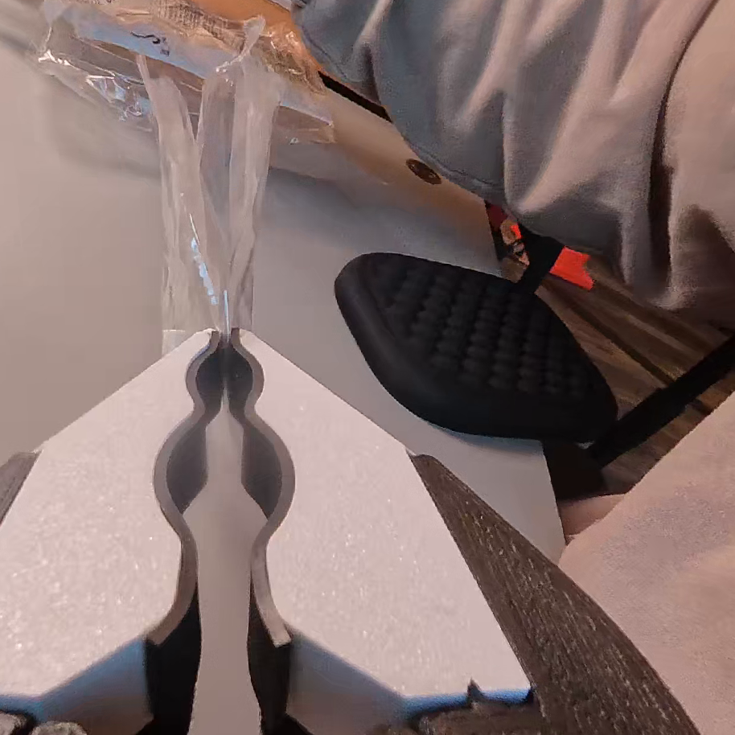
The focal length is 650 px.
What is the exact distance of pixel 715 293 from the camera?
1.361ft

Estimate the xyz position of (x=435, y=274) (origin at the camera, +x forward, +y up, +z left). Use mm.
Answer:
(414, 54, -36)

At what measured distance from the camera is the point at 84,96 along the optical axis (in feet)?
1.207

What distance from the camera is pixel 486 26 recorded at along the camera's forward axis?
404mm

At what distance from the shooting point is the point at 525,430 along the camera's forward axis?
14.48 inches

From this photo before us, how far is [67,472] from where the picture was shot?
0.278ft

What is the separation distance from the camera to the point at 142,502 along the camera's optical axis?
0.082 meters

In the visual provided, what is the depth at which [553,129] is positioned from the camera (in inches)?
16.61

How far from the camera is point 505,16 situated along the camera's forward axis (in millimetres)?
403

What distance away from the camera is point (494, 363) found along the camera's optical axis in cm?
37.4
